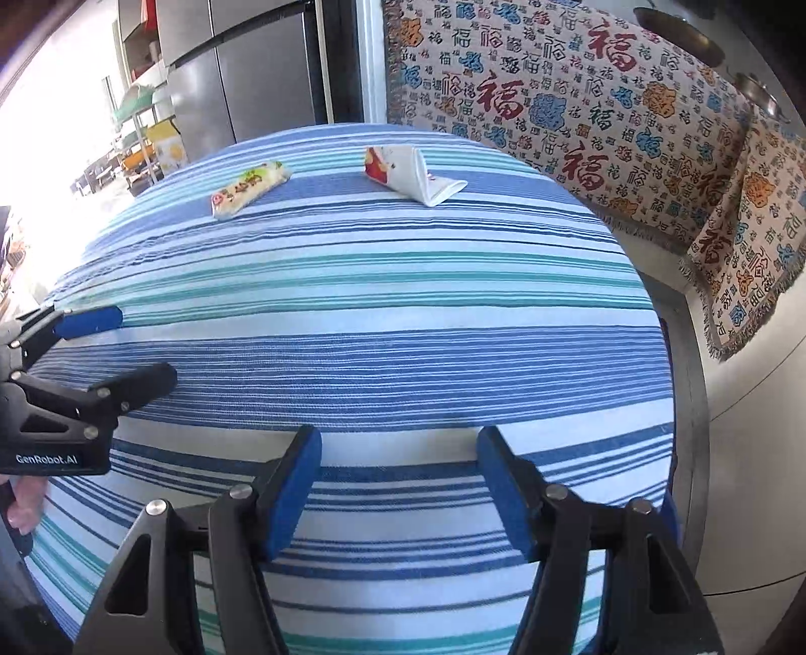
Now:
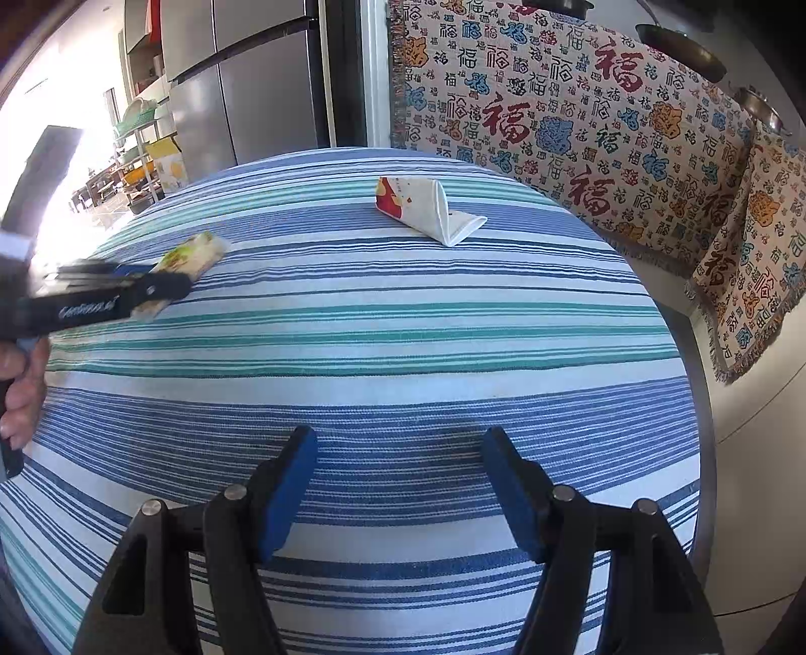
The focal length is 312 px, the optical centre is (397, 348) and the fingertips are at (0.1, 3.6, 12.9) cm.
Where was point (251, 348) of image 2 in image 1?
[250, 292]
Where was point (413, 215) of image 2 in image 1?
[397, 179]
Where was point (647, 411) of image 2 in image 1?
[615, 351]
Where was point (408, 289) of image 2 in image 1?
[390, 241]
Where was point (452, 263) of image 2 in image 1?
[431, 220]
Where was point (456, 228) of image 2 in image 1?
[437, 191]
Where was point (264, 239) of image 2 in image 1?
[261, 205]
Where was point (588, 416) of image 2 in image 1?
[552, 349]
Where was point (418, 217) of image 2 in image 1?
[401, 181]
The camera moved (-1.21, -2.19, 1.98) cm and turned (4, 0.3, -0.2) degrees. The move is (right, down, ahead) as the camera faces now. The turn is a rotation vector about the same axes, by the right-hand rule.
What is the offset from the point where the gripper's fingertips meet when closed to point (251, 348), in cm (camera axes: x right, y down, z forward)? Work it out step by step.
Same point in image 1: (250, 292)
Lens distortion: too large to triangulate
Depth: about 15.3 cm
Right of the camera: about -7.8 cm
Down from the camera: about 0.0 cm
Offset = (right, down, depth) - fingertips = (-7.8, 0.0, 15.3) - (0.1, 3.6, 12.9) = (-7.9, -3.6, 2.4) cm
Would closing now pinch that exact spot? no
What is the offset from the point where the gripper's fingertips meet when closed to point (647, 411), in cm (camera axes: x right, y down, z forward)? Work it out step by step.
Same point in image 1: (615, 351)
Lens distortion: too large to triangulate
Depth: about 12.7 cm
Right of the camera: about 13.7 cm
Down from the camera: about 3.4 cm
Offset = (right, down, depth) - fingertips = (13.7, 3.4, 12.7) - (0.1, 3.6, 12.9) = (13.6, -0.2, -0.2) cm
Would closing now pinch that exact spot? no
